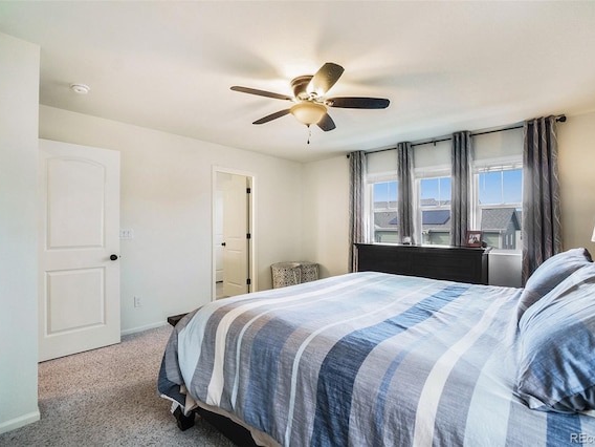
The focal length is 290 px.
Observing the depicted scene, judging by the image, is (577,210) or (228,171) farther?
(228,171)

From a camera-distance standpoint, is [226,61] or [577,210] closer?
[226,61]

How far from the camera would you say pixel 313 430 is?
112 cm

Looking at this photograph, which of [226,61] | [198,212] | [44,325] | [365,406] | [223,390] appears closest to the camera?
[365,406]

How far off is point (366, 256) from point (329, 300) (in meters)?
2.51

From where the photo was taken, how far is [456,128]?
3.71m

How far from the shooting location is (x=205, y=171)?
4256mm

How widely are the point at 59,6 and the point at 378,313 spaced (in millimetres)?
2500

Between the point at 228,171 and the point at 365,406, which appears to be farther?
the point at 228,171

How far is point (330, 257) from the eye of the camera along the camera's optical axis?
530 centimetres

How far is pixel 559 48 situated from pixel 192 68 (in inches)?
104

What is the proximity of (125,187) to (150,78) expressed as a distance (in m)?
1.54

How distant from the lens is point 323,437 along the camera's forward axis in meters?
1.09

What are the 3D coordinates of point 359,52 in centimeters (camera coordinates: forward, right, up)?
(207, 44, 120)

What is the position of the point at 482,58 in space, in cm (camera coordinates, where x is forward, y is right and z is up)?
(213, 135, 121)

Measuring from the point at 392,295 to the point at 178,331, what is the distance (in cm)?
142

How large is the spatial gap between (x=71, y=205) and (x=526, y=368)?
144 inches

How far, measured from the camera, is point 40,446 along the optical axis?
1.73m

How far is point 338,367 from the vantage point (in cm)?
112

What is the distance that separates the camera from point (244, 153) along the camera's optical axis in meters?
4.75

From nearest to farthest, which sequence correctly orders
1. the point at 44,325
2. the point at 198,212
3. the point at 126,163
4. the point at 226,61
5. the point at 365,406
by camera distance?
the point at 365,406
the point at 226,61
the point at 44,325
the point at 126,163
the point at 198,212

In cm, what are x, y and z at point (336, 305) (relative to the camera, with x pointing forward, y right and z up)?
(178, 24, -50)

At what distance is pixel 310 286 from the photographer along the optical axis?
7.56ft
